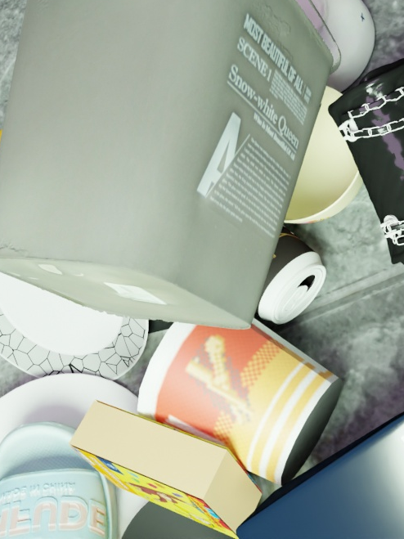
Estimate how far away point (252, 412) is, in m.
0.538
